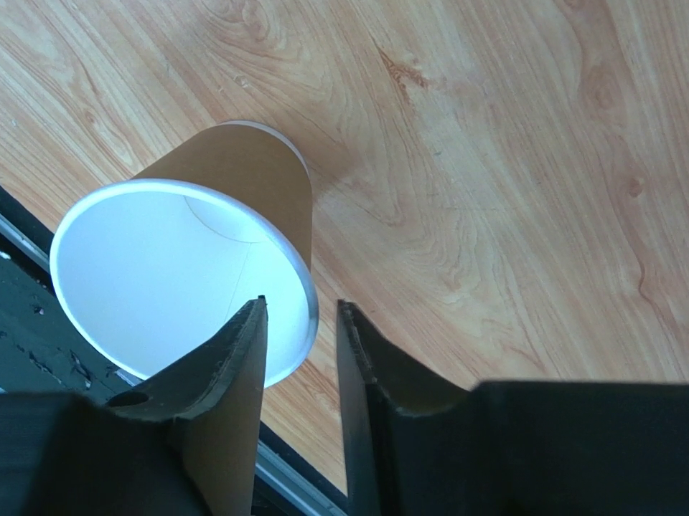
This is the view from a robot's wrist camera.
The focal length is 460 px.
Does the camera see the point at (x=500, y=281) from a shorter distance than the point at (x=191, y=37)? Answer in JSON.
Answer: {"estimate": false}
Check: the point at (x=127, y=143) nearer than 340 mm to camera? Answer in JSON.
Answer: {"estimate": true}
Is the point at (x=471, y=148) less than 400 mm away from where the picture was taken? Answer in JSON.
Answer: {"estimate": true}
